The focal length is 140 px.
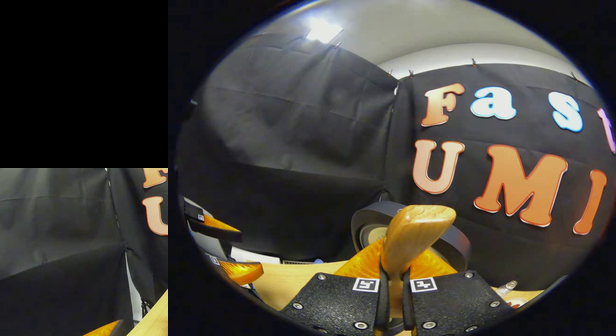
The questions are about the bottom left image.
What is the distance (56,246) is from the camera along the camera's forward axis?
0.695 m

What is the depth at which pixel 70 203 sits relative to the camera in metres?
0.785

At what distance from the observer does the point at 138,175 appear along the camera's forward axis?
84.3cm

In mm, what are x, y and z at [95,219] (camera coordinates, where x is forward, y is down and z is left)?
(900, -247, -61)

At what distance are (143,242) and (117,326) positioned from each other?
3.164 ft

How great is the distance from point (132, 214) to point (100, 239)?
0.352m

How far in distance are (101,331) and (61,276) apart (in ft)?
1.964

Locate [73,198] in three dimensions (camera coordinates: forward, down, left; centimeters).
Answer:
(80.4, -37.2, 10.1)

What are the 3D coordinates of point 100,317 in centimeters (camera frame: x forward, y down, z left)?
(87.3, 52.1, -7.6)

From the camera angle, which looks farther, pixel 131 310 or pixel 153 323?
pixel 131 310

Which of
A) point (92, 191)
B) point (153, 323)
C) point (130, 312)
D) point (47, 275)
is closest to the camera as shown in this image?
point (153, 323)

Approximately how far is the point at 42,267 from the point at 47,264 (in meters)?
0.028

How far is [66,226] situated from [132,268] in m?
0.665

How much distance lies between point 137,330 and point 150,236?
2.410ft

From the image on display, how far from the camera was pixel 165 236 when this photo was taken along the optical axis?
0.764 metres

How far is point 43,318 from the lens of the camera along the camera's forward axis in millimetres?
621

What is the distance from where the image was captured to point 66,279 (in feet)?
2.325

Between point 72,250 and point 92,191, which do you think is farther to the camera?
point 92,191

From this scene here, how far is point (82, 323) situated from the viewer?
2.513 ft

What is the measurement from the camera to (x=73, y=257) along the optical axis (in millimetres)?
747

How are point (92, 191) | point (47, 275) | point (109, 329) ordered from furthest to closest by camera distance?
point (92, 191) > point (47, 275) > point (109, 329)

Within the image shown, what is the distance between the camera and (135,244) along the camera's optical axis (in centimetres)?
100.3
